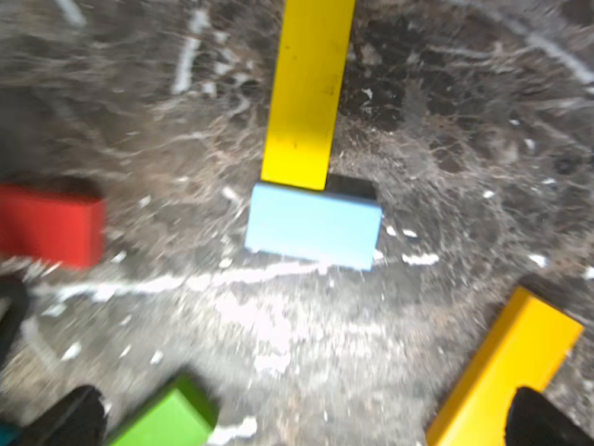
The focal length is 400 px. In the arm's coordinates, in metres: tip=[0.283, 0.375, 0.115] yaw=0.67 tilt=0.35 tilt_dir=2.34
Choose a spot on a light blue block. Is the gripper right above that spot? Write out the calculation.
Light blue block: at (320, 227)
Spot straight below the gripper: (311, 265)
Error right in the picture: about 0.004 m
Error up in the picture: about 0.017 m
Picture right, in the arm's axes = (cos(yaw), sin(yaw)) = (cos(0.67), sin(0.67)) = (0.784, 0.621)
Picture up, in the arm's axes = (-sin(yaw), cos(yaw)) = (-0.621, 0.784)
Move = error right * picture right + error up * picture up = 0.004 * (0.784, 0.621) + 0.017 * (-0.621, 0.784) = (-0.007, 0.016) m
Goal = tip + move = (0.283, 0.375) + (-0.007, 0.016) = (0.276, 0.391) m
Distance to move = sqrt((-0.007)^2 + 0.016^2) = 0.017 m
Lined up (within 0.02 m)? 0.017 < 0.02, so yes
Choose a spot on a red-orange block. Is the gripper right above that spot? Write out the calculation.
Red-orange block: at (16, 219)
Spot straight below the gripper: (311, 265)
Error right in the picture: about -0.139 m
Error up in the picture: about 0.018 m
Picture right, in the arm's axes = (cos(yaw), sin(yaw)) = (cos(0.67), sin(0.67)) = (0.784, 0.621)
Picture up, in the arm's axes = (-sin(yaw), cos(yaw)) = (-0.621, 0.784)
Move = error right * picture right + error up * picture up = -0.139 * (0.784, 0.621) + 0.018 * (-0.621, 0.784) = (-0.120, -0.072) m
Goal = tip + move = (0.283, 0.375) + (-0.120, -0.072) = (0.163, 0.303) m
Distance to move = sqrt((-0.120)^2 + (-0.072)^2) = 0.140 m
Lined up (within 0.02 m)? 0.140 >= 0.02, so no
